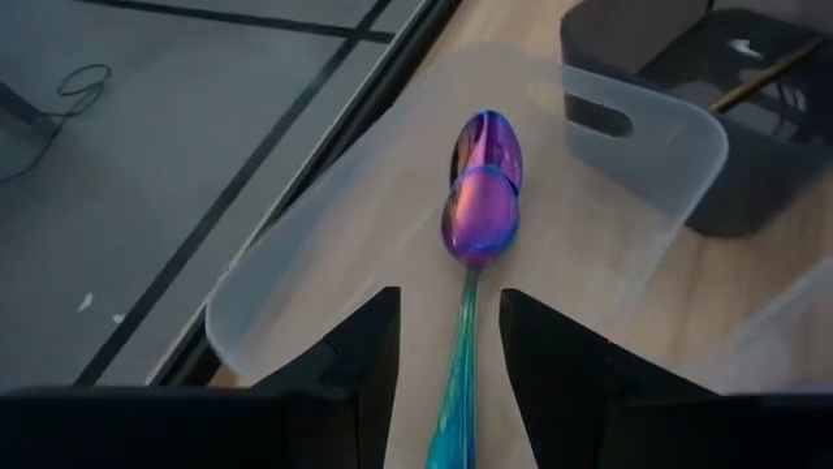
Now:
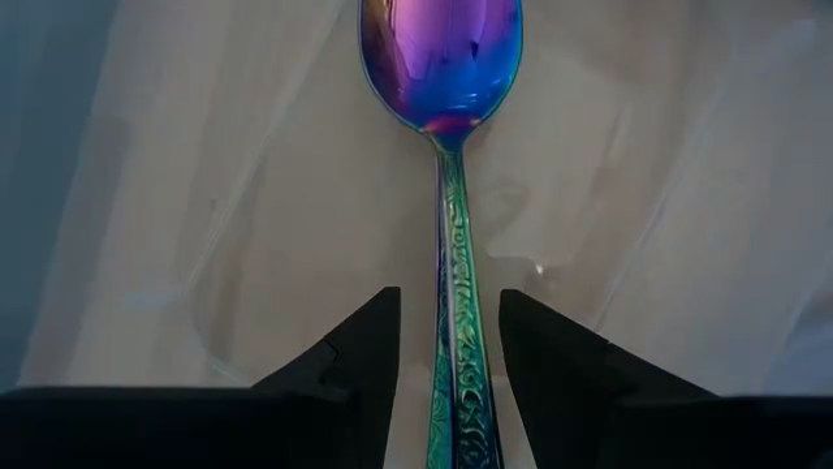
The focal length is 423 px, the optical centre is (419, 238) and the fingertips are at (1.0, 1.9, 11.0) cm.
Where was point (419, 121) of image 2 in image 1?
[458, 262]
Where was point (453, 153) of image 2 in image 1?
[474, 278]
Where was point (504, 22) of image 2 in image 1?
[506, 214]
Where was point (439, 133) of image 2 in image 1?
[467, 267]
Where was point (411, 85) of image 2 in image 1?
[459, 238]
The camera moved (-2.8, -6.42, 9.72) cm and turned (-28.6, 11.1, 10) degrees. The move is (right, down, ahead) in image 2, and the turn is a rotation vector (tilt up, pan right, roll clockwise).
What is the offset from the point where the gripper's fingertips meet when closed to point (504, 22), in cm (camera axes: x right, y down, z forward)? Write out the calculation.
Same point in image 1: (506, 214)
Lens distortion: small
Corrected for the turn = (506, 214) rotated by (28.6, -11.1, -10) degrees = (402, -32)
Disparity in x = 402 - 504 = -102 px
Pixels from centre = 402 - 419 = -17 px
Depth = (focal length · move right - pixels from centre · move ahead) / disparity = (423 · (-2.8) - (-17) · 9.72) / (-102) = (-1184.4 - (-165.24)) / (-102) = -1019.16 / (-102) = 10.0 cm
Right of the camera = (x - centre x) · depth / focal length = (504 - 419) · 10.0 / 423 = 2.0 cm
Down from the camera = (y - centre y) · depth / focal length = (22 - 238) · 10.0 / 423 = -5.1 cm
From the fingertips = (right, down, depth) - fingertips = (2.0, -5.1, 10.0) - (1.0, 1.9, 11.0) = (1.0, -7.0, -1.0) cm
Between the fingers? no
